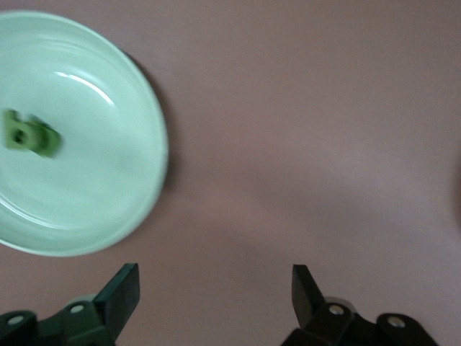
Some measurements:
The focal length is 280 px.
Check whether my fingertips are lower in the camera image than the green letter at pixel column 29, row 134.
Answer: yes
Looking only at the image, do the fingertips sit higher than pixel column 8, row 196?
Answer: no
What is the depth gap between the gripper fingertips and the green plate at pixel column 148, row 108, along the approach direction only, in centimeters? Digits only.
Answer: 8.3
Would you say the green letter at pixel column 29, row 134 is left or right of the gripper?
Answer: left
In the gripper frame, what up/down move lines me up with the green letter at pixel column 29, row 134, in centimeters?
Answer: 9.1 up
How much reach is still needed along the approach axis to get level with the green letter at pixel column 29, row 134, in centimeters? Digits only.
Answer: 7.5
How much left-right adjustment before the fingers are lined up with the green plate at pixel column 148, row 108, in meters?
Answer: 0.062 left
